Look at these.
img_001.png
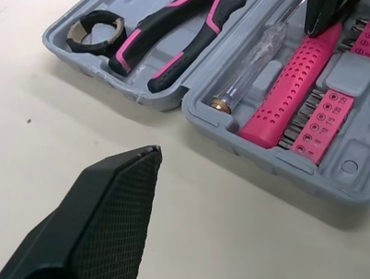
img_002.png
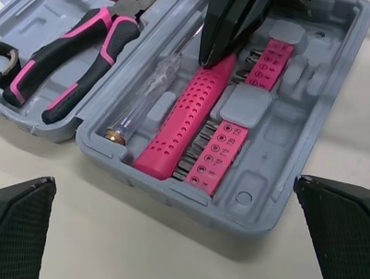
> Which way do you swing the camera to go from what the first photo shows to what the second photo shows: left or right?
right
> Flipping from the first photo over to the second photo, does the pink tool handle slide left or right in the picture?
left
